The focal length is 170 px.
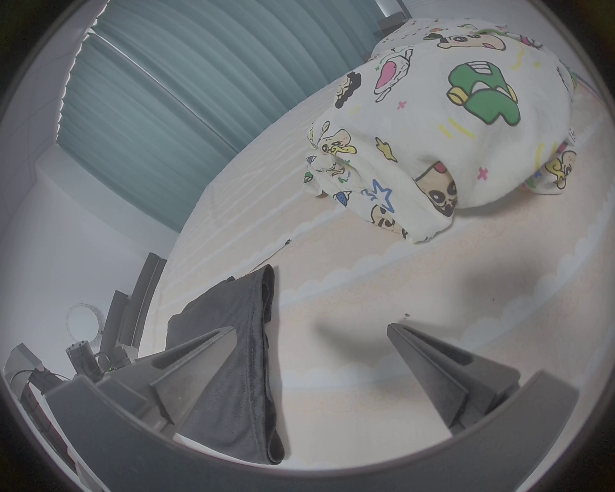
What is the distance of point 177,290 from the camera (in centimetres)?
41.2

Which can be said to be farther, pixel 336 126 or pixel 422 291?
pixel 336 126

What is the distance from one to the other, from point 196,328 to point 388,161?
0.32 metres

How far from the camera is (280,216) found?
24.7 centimetres

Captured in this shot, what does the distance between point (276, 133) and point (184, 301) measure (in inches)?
27.80

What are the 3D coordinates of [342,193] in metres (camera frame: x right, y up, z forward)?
(0.037, 0.055, 0.167)

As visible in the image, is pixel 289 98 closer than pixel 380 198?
No

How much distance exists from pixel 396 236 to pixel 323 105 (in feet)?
1.94

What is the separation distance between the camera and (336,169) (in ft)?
0.62

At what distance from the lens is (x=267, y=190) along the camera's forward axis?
33.2cm

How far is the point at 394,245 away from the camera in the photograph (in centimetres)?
12.5

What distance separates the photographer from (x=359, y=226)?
15.4 centimetres

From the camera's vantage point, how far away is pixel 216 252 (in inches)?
13.41

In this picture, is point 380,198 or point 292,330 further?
point 292,330

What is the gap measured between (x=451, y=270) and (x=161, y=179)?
2.37 meters

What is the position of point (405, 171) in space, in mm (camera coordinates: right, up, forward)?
(70, 53, 101)

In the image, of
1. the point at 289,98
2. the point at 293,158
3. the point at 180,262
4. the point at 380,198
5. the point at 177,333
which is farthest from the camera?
the point at 289,98

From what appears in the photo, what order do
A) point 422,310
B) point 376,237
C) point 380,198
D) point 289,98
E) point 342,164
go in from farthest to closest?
1. point 289,98
2. point 342,164
3. point 376,237
4. point 380,198
5. point 422,310

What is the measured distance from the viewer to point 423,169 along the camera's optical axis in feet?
0.27

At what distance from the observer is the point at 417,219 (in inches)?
4.06

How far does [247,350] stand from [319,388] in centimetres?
7.5

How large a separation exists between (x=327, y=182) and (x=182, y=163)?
1.94 metres

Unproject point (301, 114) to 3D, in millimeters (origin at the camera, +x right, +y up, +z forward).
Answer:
(-23, 543, 574)
